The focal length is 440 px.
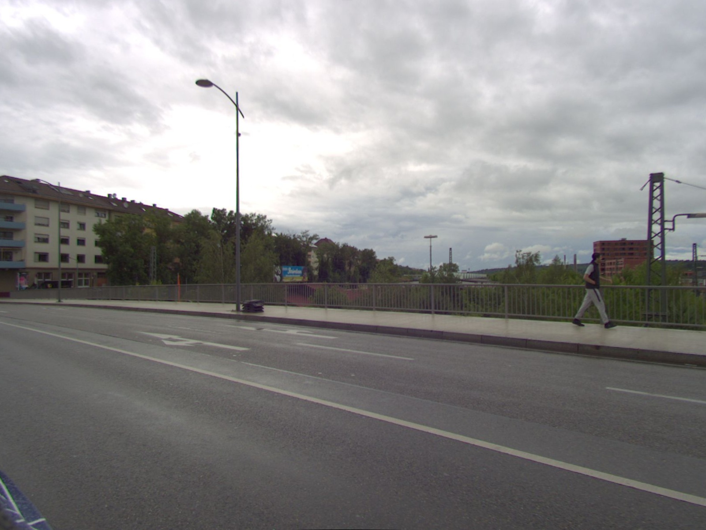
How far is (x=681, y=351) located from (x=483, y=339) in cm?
359

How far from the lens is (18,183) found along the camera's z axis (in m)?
73.8

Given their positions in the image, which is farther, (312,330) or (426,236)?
(426,236)

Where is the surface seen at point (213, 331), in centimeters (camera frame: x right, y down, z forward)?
(-382, 175, 1202)

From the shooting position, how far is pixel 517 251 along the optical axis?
43.5m

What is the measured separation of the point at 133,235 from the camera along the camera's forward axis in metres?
68.4

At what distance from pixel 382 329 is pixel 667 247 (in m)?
11.8

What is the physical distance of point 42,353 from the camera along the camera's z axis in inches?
325

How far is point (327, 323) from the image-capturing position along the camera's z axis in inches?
523

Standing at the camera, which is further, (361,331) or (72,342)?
(361,331)

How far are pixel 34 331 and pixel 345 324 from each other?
878 centimetres

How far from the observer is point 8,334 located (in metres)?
11.5

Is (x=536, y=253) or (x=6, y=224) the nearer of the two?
(x=536, y=253)

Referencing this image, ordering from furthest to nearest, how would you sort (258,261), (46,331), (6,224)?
(6,224), (258,261), (46,331)

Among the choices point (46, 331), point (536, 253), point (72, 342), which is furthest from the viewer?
point (536, 253)

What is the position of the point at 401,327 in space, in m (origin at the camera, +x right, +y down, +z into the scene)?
(1.27, 1.57, 11.53)

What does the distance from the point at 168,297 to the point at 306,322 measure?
15.7m

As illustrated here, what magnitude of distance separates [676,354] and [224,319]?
14000mm

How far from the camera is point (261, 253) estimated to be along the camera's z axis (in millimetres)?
38063

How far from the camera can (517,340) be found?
9537 mm

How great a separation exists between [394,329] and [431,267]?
218ft

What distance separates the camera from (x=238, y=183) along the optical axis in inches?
692

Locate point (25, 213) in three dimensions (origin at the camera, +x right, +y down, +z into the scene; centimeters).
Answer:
(-5316, -804, 7114)
